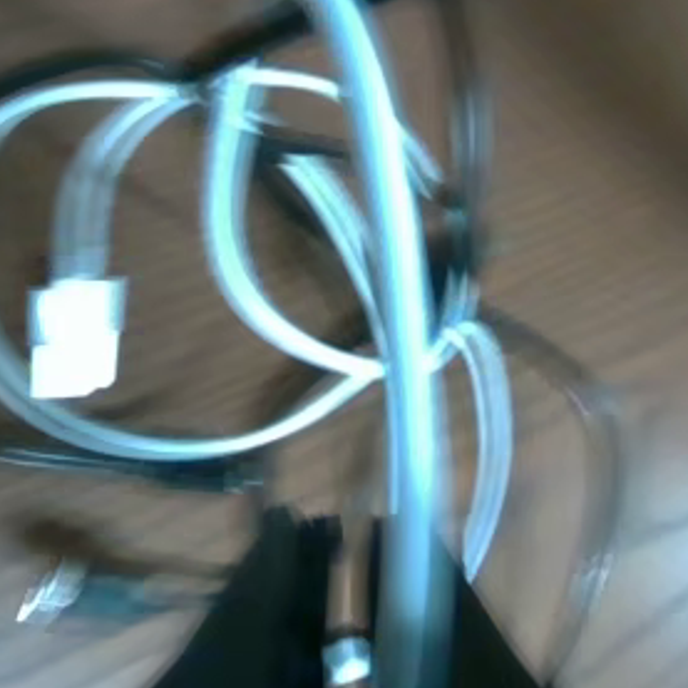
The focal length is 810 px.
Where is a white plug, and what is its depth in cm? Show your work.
Pixel: (75, 306)
Edge pixels: (78, 279), (78, 396)
Size in the image = 396 − 279 = 117 px
Actual size ≈ 2.8 cm
Distance = focal length × actual size ÷ size in the image = 810 × 2.8 ÷ 117 = 19.4 cm
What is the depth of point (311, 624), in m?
0.074
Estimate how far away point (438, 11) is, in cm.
28.8
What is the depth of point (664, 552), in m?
0.293
